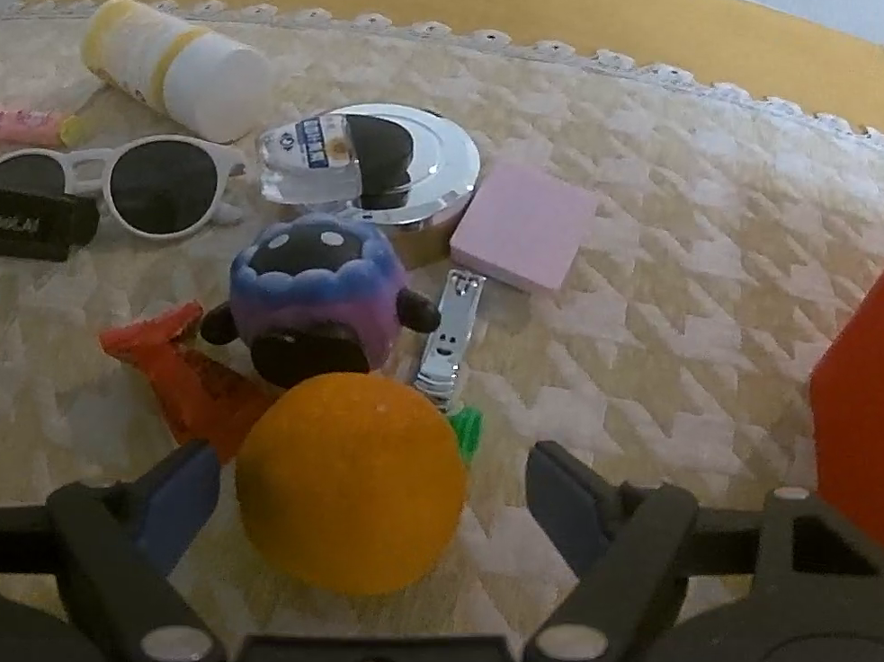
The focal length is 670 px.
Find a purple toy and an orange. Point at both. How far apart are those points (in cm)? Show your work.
Purple toy: pixel (318, 301), depth ≈ 17.1 cm
Orange: pixel (348, 475), depth ≈ 13.9 cm
Gap across the image ≈ 3.8 cm
Depth gap = 17.1 - 13.9 = 3.2 cm
Straight-line distance = sqrt(gap across the image^2 + depth gap^2) = sqrt(3.8^2 + 3.2^2) = 5.0 cm
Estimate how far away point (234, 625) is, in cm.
15.4
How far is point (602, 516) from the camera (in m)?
0.095
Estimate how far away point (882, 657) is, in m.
0.044
